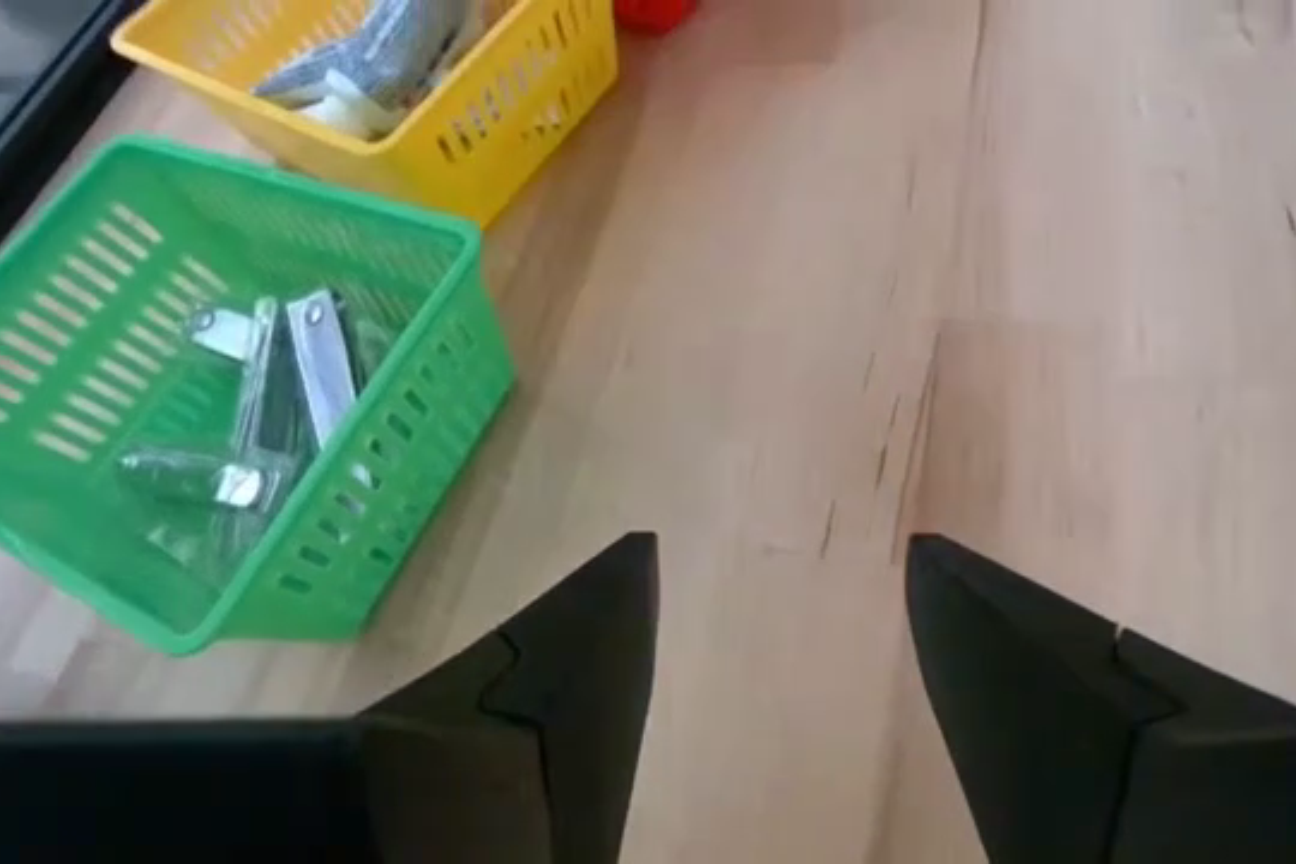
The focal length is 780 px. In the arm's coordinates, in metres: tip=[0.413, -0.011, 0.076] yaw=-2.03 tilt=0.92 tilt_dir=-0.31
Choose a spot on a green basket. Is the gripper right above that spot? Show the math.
Green basket: at (207, 457)
Where the gripper would land: (830, 706)
Gap right in the image ≈ -0.167 m
Gap up in the image ≈ 0.068 m
Image right, in the arm's axes = (cos(yaw), sin(yaw)) = (cos(-2.03), sin(-2.03)) = (-0.443, -0.896)
Image up, in the arm's axes = (-sin(yaw), cos(yaw)) = (0.896, -0.443)
Move = gap right × image right + gap up × image up = -0.167 × (-0.443, -0.896) + 0.068 × (0.896, -0.443) = (0.135, 0.120) m
Target = tip + move = (0.413, -0.011) + (0.135, 0.120) = (0.548, 0.109) m
Length of the move = √(0.135² + 0.120²) = 0.181 m
Lined up (within 0.02 m)? 0.181 ≥ 0.02, so no
